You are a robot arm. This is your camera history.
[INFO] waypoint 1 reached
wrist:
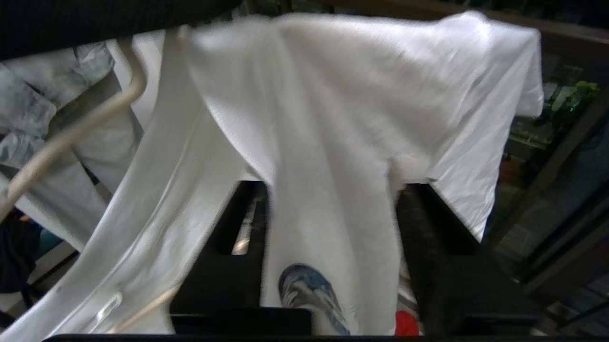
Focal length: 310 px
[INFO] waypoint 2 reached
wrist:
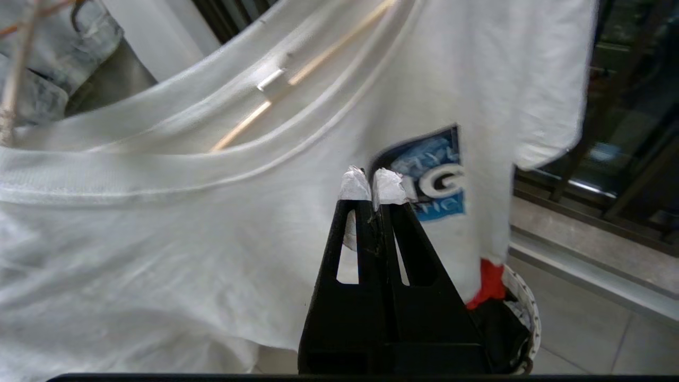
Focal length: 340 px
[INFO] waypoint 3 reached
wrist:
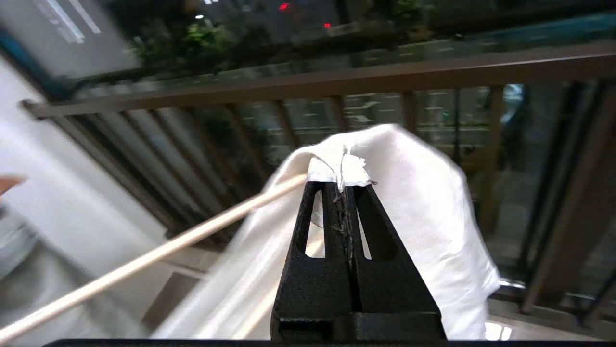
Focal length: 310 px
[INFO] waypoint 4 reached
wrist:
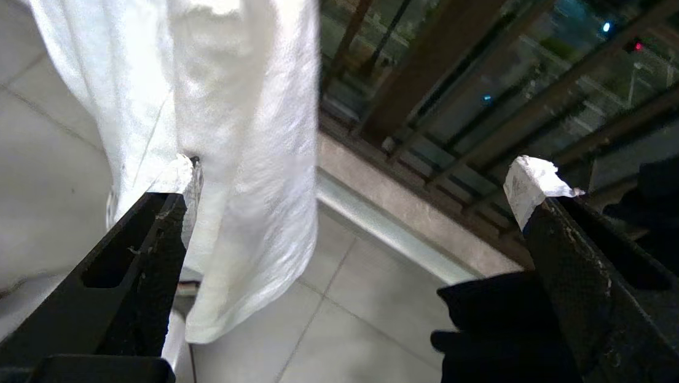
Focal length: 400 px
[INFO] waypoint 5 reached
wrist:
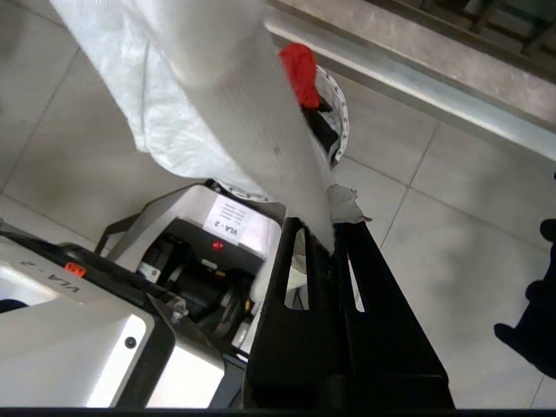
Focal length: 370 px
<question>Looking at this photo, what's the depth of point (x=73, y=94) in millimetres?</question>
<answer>1228</answer>
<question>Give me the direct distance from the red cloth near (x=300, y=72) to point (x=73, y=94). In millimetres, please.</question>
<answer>847</answer>
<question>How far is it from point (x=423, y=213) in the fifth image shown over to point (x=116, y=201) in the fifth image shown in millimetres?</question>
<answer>916</answer>
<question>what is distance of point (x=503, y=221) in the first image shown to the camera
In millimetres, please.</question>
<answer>730</answer>
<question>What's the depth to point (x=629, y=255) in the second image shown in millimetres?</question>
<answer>823</answer>
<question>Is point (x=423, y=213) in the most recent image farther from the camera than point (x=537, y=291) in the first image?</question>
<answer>Yep.</answer>
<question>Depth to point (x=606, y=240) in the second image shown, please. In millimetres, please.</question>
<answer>852</answer>
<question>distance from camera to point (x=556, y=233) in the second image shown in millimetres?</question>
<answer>905</answer>
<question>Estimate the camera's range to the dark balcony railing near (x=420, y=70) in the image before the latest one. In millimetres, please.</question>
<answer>824</answer>
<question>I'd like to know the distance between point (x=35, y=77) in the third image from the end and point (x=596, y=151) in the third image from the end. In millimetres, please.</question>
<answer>1431</answer>
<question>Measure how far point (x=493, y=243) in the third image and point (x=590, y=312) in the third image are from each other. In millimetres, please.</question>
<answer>261</answer>
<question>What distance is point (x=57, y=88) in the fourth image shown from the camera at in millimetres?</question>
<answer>1147</answer>
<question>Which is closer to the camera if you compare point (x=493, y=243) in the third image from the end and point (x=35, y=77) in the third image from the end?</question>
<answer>point (x=493, y=243) in the third image from the end</answer>
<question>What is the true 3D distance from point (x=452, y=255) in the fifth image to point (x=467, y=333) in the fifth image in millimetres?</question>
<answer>204</answer>
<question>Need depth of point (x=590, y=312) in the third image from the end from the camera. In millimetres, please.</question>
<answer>713</answer>
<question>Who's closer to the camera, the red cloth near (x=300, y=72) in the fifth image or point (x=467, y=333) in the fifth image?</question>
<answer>red cloth near (x=300, y=72) in the fifth image</answer>
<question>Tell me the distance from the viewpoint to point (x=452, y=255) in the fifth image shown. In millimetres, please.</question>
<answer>982</answer>
